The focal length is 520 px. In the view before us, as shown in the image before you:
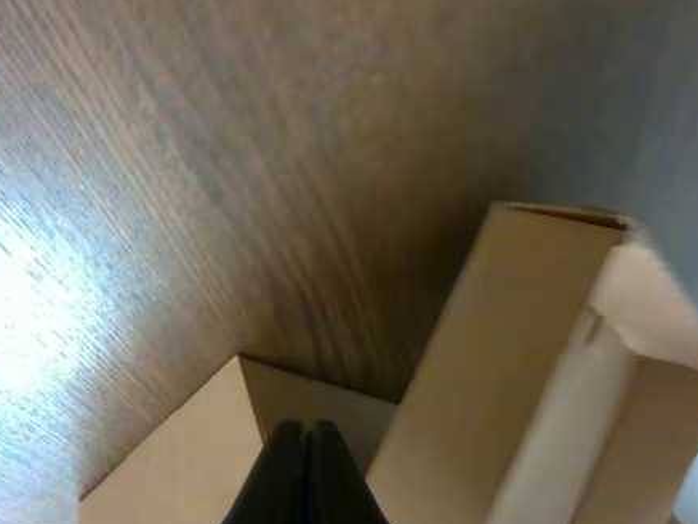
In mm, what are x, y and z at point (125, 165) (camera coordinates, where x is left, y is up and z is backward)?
(66, 29, -149)

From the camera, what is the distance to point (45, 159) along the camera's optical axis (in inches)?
5.47

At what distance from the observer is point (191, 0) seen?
0.127 meters

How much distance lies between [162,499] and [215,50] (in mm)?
187

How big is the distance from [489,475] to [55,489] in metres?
0.217

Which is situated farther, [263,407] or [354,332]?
[354,332]

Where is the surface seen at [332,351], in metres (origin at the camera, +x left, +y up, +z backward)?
(0.008, -0.043, -0.252)

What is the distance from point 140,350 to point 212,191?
7.9 cm

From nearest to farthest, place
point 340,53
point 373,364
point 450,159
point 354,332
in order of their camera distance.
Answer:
point 340,53 < point 450,159 < point 354,332 < point 373,364

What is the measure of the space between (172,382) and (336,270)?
0.290 feet

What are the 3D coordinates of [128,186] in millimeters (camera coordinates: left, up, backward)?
(67, 23, -154)

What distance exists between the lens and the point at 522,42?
174mm

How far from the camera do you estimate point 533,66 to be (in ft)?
0.598

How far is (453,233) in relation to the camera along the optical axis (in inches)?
8.89

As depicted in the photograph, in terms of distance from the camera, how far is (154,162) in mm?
152

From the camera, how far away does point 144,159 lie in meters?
0.151

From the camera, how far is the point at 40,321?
0.575ft

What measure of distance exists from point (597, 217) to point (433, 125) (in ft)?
0.209

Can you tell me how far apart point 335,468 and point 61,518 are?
26.7cm

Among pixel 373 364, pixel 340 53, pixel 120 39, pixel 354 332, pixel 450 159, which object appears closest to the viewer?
pixel 120 39

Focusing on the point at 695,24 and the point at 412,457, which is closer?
the point at 412,457

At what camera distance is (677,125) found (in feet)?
0.767
